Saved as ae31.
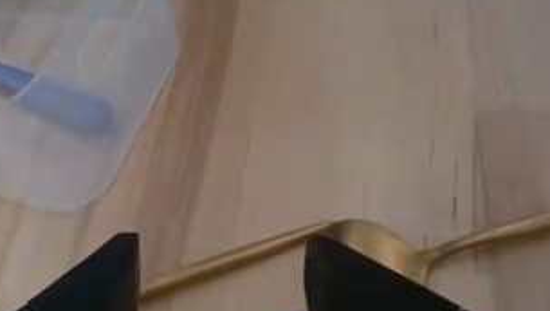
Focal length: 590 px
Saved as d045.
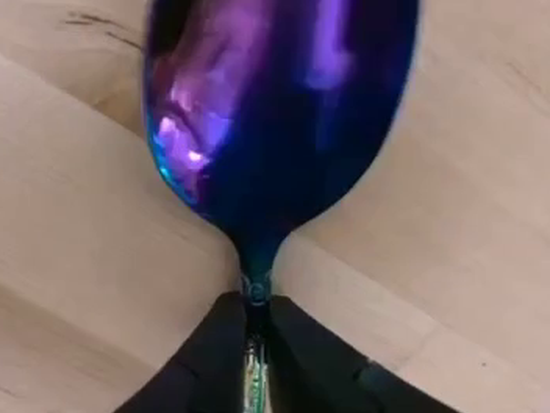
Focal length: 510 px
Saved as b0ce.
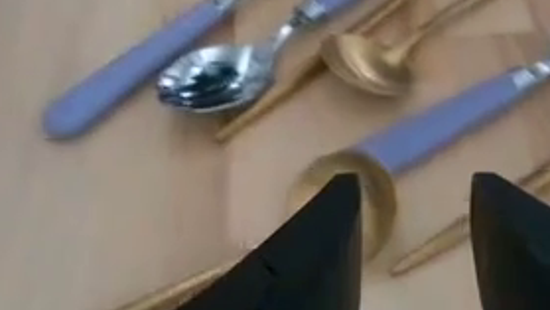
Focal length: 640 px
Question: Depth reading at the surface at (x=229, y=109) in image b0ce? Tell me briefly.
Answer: Approximately 26 cm.

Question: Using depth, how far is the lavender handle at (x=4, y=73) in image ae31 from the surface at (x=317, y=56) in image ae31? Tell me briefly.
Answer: They're about 17 cm apart.

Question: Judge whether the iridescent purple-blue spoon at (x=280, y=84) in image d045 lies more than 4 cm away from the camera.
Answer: yep

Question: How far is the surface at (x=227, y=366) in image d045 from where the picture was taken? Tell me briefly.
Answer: 7 cm.

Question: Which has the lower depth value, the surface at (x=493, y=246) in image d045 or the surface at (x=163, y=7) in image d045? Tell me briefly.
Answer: That would be the surface at (x=163, y=7) in image d045.

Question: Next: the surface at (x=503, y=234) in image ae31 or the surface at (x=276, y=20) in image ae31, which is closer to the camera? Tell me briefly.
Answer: Closer: the surface at (x=503, y=234) in image ae31

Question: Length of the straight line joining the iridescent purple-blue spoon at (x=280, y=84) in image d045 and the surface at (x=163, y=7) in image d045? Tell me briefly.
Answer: Around 2 cm, point to point.

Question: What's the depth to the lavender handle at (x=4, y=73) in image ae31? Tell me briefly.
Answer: Somewhere near 31 cm.

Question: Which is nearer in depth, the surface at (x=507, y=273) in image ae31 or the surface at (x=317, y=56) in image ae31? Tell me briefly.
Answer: That's the surface at (x=507, y=273) in image ae31.

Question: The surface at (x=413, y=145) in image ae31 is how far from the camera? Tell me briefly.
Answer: The camera is 25 cm from the surface at (x=413, y=145) in image ae31.

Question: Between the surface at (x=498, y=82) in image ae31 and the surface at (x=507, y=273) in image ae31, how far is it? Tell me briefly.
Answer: Just about 9 cm.

